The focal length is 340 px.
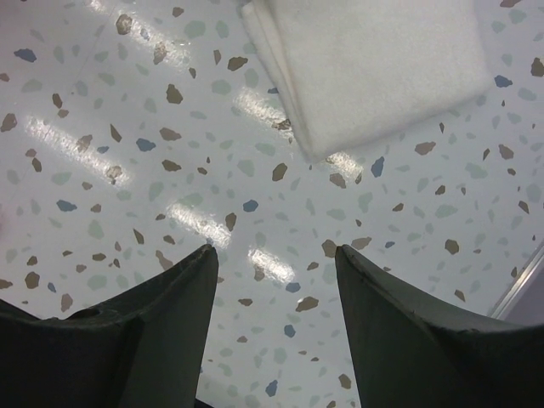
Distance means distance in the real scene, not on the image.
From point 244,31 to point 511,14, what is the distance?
267 mm

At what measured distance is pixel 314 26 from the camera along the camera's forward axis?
29.8 cm

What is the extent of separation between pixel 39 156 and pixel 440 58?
1.291 feet

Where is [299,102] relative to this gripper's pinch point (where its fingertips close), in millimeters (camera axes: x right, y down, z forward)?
(21, -116, 157)

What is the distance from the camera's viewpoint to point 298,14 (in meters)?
0.294

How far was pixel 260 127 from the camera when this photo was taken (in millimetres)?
336

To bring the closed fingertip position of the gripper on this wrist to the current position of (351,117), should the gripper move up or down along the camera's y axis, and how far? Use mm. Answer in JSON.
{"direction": "up", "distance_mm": 100}

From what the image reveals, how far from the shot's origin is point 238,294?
362mm

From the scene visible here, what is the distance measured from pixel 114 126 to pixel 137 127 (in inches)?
0.88

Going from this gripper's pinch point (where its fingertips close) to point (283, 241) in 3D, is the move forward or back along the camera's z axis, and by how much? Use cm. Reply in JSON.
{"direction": "forward", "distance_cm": 20.7}

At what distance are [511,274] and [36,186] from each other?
521 millimetres

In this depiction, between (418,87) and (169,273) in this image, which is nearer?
(169,273)

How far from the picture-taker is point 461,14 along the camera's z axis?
0.294m

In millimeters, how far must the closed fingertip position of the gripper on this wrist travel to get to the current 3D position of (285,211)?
202

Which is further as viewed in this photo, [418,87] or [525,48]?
[525,48]

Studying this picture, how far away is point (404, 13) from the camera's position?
0.295 meters

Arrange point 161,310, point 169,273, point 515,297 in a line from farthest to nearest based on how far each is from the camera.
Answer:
point 515,297
point 169,273
point 161,310

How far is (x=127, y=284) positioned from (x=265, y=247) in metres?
0.152

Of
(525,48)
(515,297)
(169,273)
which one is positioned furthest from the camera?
(515,297)

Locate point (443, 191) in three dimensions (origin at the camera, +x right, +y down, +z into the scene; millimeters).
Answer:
(177, -19, 357)

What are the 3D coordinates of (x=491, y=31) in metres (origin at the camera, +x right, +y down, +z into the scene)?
(0.215, -0.179, 0.333)

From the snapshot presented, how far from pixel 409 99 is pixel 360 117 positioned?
1.87 inches

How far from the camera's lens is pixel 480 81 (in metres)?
0.303

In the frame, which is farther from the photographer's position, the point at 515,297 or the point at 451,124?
the point at 515,297

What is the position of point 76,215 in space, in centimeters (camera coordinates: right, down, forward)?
(-20.7, 0.6, 33.9)

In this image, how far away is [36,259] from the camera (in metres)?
0.344

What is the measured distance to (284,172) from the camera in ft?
1.130
